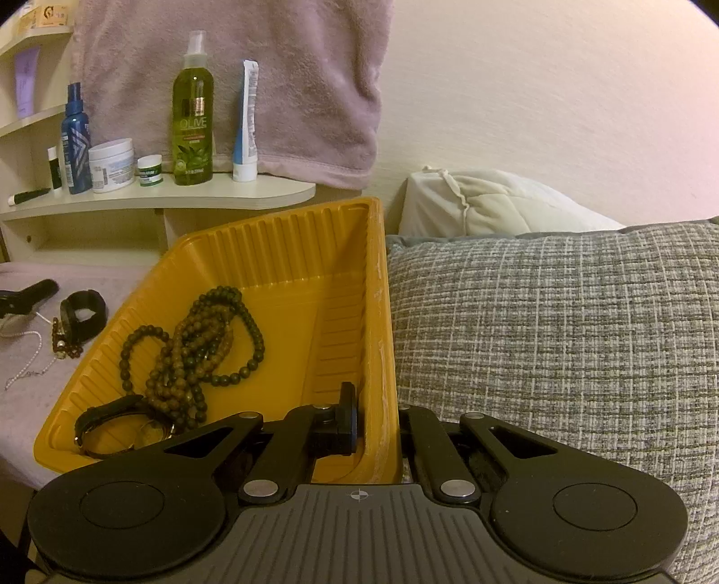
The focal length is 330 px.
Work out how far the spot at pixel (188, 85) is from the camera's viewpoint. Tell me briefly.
25.4 cm, roughly.
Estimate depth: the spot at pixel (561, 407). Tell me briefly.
The camera is 16.6 cm from the spot at pixel (561, 407).
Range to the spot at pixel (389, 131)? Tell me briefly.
37.2 cm, roughly.
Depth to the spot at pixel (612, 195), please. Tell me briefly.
Its depth is about 41.0 cm.
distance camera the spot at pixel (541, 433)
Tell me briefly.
Roughly 16.7 cm.
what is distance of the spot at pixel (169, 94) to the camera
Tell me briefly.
Estimated at 28.1 cm.
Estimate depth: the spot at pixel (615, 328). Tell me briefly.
I'd estimate 16.3 cm.
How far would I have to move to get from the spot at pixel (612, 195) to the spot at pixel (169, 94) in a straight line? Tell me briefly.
Best guess: 64.3 cm.
